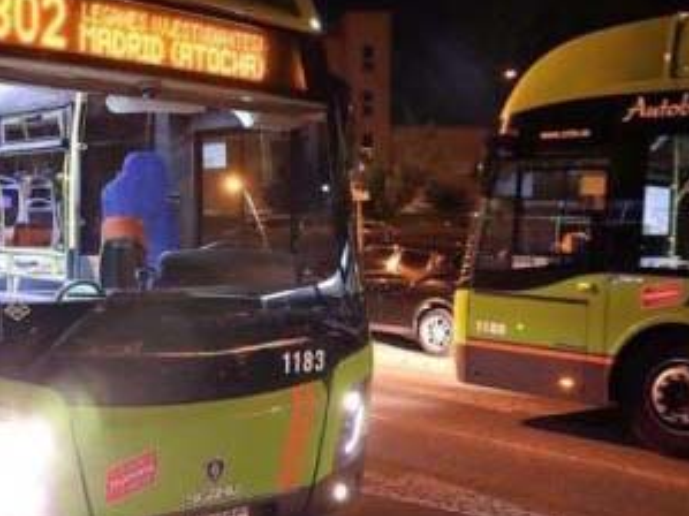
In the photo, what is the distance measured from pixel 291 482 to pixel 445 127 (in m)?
71.3

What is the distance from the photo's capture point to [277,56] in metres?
6.11

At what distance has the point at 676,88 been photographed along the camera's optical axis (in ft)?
32.3

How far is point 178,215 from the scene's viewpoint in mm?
5999

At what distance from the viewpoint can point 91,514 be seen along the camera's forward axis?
4.82m

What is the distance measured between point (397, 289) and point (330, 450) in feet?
34.6

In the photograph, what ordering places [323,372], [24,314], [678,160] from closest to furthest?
[24,314] < [323,372] < [678,160]

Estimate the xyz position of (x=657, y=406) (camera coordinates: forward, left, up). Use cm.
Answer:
(989, -248, -119)

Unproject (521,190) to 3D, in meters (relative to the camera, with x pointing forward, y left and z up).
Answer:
(10.82, -1.55, 0.60)

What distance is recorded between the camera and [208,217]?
19.7 feet

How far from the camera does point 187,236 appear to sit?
19.6ft

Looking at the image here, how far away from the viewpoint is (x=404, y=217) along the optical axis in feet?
193

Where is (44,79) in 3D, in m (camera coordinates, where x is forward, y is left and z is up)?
(5.23, 1.33, 0.80)

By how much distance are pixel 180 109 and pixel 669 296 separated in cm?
512

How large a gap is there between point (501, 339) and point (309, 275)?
5.16 meters

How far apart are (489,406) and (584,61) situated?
3.43m

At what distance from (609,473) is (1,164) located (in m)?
5.03

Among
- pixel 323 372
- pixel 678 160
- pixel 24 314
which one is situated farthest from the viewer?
pixel 678 160

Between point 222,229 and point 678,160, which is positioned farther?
point 678,160

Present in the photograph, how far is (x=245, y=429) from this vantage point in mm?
5266

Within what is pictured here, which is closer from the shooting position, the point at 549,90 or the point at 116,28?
the point at 116,28

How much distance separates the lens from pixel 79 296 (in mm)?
5028

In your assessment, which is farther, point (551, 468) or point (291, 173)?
point (551, 468)
